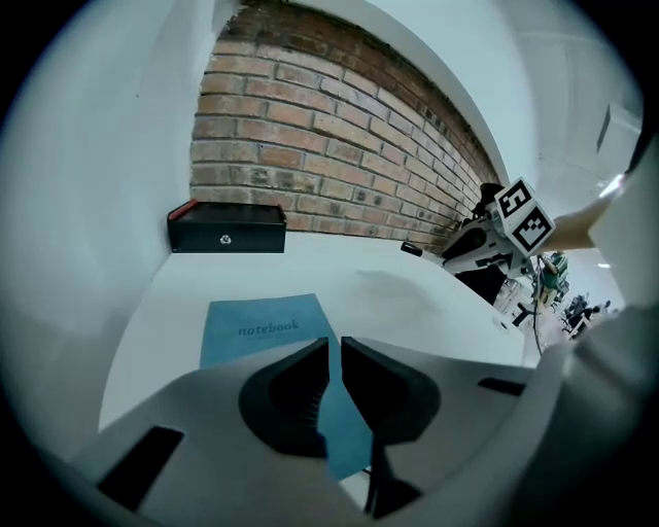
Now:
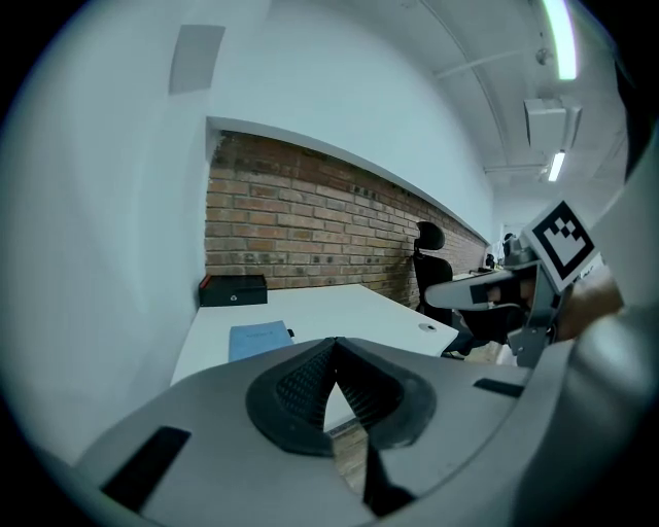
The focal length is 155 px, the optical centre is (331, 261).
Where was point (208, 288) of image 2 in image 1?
[187, 220]
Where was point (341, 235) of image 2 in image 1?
[399, 168]
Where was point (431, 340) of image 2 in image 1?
[506, 342]
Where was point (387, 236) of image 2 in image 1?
[447, 189]
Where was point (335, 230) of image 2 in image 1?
[393, 158]
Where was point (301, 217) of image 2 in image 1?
[350, 126]
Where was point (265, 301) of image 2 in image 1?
[280, 248]
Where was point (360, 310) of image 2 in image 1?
[423, 283]
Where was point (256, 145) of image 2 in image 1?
[296, 19]
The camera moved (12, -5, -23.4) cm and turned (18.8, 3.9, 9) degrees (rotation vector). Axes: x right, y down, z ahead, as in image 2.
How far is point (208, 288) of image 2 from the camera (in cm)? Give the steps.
In image 1: (187, 220)
Lens distortion: too large to triangulate
Depth ≈ 44.1 cm
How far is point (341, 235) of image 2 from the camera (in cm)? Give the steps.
In image 1: (399, 168)
Lens distortion: too large to triangulate
Depth ≈ 84.4 cm
